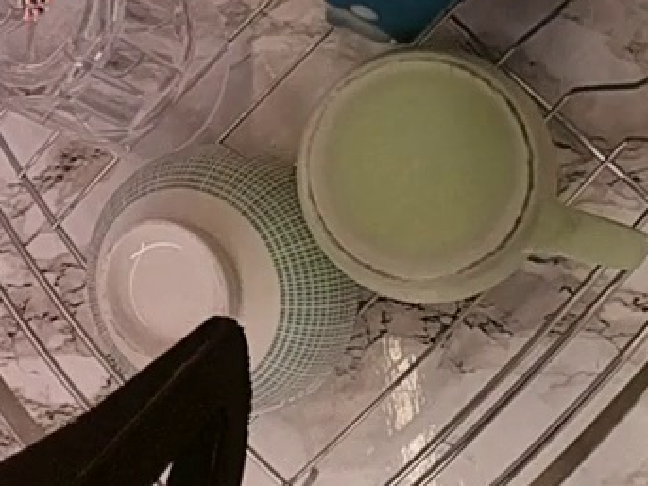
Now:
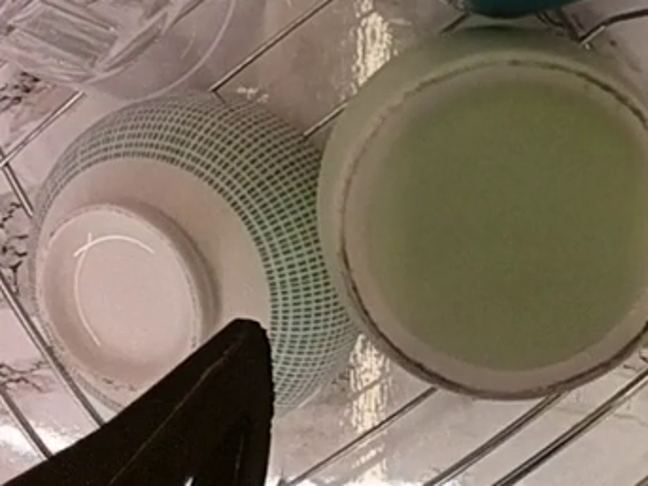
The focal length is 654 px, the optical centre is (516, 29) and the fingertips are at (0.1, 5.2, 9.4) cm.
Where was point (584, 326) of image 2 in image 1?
[475, 229]
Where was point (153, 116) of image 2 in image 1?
[176, 161]
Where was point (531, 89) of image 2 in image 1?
[416, 75]
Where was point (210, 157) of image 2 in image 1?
[223, 182]
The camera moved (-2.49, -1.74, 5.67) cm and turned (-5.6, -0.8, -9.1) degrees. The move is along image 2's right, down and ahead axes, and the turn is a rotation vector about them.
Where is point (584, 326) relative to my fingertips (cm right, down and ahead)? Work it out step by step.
Same point in image 1: (475, 229)
Lens distortion: too large to triangulate
Depth ≈ 9.6 cm
Right of the camera ≈ 1.1 cm
Down from the camera ≈ 4.7 cm
From the fingertips = (right, down, depth) − fingertips = (1.1, 4.7, 9.6) − (0.1, 5.2, 9.4) = (1.0, -0.5, 0.2) cm
Between the fingers? yes
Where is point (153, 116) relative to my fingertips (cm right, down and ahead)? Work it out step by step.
Same point in image 1: (176, 161)
Lens distortion: large, but it has little effect on this depth
Corrected for the turn = (176, 161) rotated by (5.6, 0.8, 9.1) degrees = (180, 42)
Disparity in y = 42 − 116 = -74 px
Pixels from centre = 42 − 29 = 13 px
Depth = (focal length × move down − pixels from centre × move ahead) ÷ disparity = (654 × (-1.74) − 13 × 5.67) ÷ (-74) = (-1137.96 − 73.71) ÷ (-74) = -1211.67 ÷ (-74) = 16.4 cm
Right of the camera ≈ -10.2 cm
Down from the camera ≈ 2.4 cm
From the fingertips = (right, down, depth) − fingertips = (-10.2, 2.4, 16.4) − (0.1, 5.2, 9.4) = (-10.3, -2.8, 7.0) cm
Between the fingers? no
